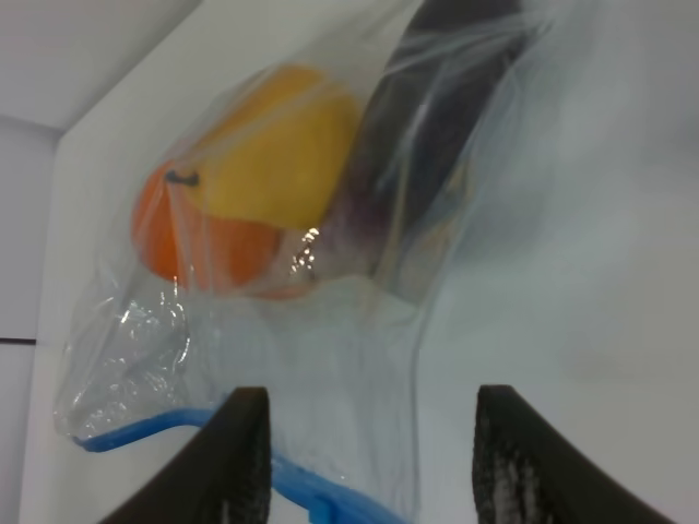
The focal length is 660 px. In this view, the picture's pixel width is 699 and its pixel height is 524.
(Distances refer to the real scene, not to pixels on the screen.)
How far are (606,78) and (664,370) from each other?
0.089m

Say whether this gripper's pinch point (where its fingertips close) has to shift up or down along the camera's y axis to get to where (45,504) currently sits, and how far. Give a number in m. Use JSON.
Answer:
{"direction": "down", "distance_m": 0.188}

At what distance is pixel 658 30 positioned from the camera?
0.632 ft

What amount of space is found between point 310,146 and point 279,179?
0.018 m

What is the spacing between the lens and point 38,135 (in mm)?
714

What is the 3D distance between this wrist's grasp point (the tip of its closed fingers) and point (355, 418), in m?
0.159

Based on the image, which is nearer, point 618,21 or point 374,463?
point 618,21

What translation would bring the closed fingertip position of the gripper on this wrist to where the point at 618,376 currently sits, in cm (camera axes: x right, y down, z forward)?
(7.3, 0.2, 7.1)

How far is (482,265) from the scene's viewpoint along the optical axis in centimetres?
23.4

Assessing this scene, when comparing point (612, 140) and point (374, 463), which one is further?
point (374, 463)

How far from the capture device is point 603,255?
19.8cm

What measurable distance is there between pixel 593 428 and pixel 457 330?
0.198 ft

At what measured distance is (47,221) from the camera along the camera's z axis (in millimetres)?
708

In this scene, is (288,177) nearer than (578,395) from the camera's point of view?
No

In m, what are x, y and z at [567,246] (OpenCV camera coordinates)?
(0.067, -0.005, 0.209)

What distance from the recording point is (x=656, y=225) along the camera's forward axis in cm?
18.7

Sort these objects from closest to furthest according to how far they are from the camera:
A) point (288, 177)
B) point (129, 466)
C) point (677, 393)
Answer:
1. point (677, 393)
2. point (288, 177)
3. point (129, 466)

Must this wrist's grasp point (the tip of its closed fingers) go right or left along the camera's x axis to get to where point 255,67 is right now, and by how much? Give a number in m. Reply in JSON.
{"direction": "left", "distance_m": 0.060}

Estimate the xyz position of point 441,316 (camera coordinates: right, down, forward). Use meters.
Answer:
(0.033, 0.020, 0.247)

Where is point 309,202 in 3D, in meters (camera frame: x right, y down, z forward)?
(-0.017, -0.024, 0.263)

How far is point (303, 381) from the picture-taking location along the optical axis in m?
0.300

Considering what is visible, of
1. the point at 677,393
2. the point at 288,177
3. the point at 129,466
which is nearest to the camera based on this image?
the point at 677,393

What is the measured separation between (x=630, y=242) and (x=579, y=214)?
2.0cm

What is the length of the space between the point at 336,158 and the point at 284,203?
27mm

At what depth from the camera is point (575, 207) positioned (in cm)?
20.8

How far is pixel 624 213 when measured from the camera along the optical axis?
0.195 meters

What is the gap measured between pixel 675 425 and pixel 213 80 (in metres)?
0.354
